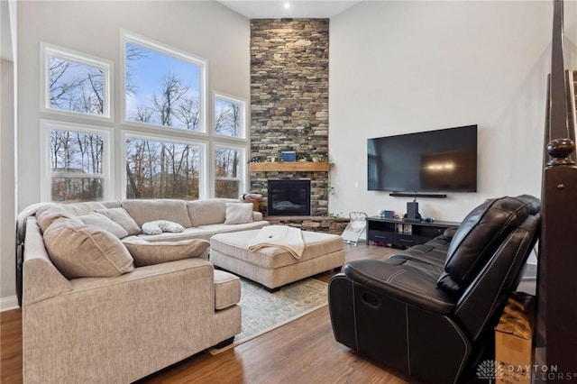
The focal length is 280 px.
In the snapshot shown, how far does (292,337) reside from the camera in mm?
1957

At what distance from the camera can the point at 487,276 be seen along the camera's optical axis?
1.21 m

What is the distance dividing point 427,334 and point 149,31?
555cm

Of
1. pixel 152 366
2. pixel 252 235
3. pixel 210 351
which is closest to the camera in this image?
pixel 152 366

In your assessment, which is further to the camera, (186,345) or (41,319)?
(186,345)

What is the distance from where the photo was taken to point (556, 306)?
2.77 ft

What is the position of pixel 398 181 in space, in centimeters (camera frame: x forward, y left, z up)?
(482, -190, 18)

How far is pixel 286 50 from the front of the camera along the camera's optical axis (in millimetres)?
6043

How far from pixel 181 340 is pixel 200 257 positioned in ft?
1.57

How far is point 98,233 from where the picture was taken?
142 centimetres

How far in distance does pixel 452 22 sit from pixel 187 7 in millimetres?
4540

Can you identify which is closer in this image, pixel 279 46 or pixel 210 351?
pixel 210 351

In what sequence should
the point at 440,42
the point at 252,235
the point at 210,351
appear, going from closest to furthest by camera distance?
the point at 210,351 < the point at 252,235 < the point at 440,42

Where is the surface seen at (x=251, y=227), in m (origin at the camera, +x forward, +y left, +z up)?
(4.51, 0.61, -0.58)

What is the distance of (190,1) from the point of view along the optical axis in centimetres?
508

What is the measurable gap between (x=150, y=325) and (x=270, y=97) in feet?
17.7

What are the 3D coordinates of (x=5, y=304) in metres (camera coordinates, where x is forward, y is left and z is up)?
(2.36, 2.41, -0.96)

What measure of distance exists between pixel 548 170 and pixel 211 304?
1.69 metres

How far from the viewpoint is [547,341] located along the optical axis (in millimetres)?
867

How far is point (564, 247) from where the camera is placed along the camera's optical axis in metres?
0.83

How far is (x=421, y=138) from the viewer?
456 cm

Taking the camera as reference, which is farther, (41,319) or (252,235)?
(252,235)

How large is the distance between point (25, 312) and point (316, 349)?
5.02 feet
